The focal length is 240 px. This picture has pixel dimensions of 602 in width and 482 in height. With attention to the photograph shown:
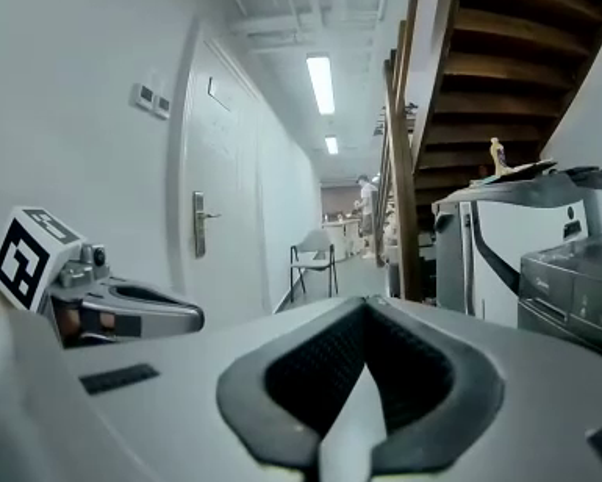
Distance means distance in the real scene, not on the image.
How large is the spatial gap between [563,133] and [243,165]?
257.7 centimetres

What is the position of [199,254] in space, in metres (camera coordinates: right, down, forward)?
(-0.537, 0.081, 1.294)

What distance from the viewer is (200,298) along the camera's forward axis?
4.254 feet

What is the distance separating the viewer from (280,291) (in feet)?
8.711

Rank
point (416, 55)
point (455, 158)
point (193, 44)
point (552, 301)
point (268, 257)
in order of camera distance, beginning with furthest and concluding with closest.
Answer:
point (268, 257)
point (455, 158)
point (416, 55)
point (193, 44)
point (552, 301)

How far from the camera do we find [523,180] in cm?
65.0

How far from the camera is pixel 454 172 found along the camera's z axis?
1.768 metres

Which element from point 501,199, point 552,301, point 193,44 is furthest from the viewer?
point 193,44

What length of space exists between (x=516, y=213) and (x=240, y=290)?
66.26 inches

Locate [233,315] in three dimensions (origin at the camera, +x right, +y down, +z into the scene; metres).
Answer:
(-0.447, 0.490, 1.627)

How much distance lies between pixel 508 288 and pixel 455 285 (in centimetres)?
32.0

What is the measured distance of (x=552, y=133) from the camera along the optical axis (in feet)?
3.454

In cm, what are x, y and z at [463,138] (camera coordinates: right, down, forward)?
(119.5, -73.3, 136.6)

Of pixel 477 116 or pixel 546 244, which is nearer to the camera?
pixel 546 244

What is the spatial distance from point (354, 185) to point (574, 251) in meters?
3.480

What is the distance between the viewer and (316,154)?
3683 millimetres

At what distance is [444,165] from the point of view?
1607 mm

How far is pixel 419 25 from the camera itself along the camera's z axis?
100.6 centimetres

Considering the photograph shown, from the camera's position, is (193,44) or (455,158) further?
(455,158)

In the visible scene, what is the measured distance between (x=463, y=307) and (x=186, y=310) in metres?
1.132

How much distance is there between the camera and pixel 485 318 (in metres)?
0.804

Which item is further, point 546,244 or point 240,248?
point 240,248

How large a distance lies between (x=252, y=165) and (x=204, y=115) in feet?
2.441
